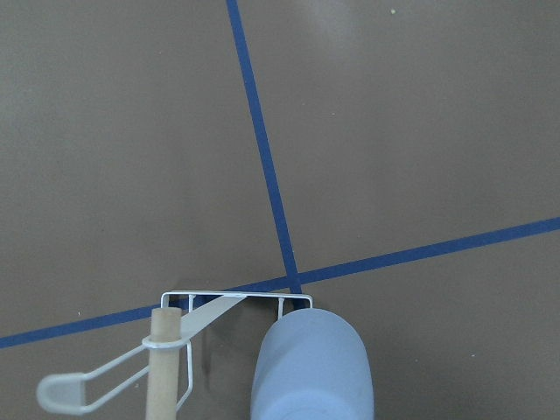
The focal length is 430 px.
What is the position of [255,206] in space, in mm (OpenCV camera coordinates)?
(-54, -3, 378)

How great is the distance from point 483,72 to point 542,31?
0.06 metres

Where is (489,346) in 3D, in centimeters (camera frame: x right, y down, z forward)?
(14.0, 11.1, 34.7)

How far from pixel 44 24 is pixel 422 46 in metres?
0.36

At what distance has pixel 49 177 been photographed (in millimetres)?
400

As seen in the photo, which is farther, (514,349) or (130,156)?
(130,156)

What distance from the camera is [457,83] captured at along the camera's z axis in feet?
1.22

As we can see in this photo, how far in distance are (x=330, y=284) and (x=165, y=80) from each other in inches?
9.51

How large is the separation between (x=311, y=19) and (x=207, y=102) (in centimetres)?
12.1

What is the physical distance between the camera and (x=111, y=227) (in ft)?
1.28

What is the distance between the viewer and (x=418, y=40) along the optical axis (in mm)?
378

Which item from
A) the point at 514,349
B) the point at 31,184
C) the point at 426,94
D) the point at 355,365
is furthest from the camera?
the point at 31,184

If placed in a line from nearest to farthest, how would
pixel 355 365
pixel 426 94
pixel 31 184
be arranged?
pixel 355 365
pixel 426 94
pixel 31 184

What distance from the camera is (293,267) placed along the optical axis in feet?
1.21

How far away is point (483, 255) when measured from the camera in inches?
13.97

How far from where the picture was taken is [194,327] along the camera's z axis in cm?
22.6

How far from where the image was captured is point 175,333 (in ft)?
0.67

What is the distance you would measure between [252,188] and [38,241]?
0.683 feet

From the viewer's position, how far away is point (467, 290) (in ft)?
1.16

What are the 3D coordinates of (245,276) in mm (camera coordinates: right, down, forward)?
(-62, 57, 373)

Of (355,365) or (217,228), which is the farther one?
(217,228)

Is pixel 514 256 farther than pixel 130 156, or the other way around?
pixel 130 156

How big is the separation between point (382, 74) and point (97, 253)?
303mm
